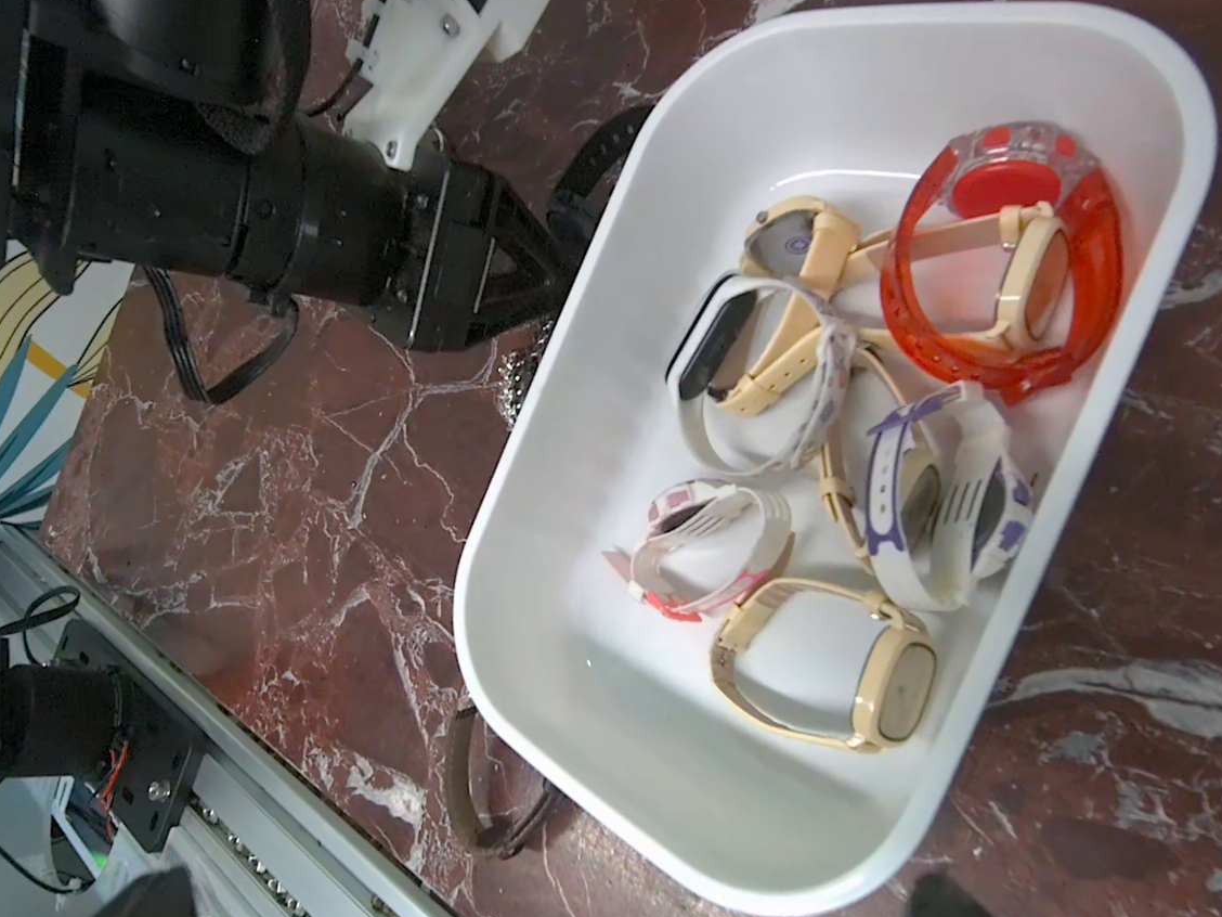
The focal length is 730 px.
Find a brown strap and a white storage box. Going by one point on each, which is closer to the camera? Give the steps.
Brown strap: pixel (490, 840), depth ≈ 30.4 cm
White storage box: pixel (822, 108), depth ≈ 26.1 cm
Depths: 26.1 < 30.4
Answer: white storage box
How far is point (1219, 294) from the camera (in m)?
0.21
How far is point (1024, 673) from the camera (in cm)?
22.1
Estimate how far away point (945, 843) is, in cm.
22.3
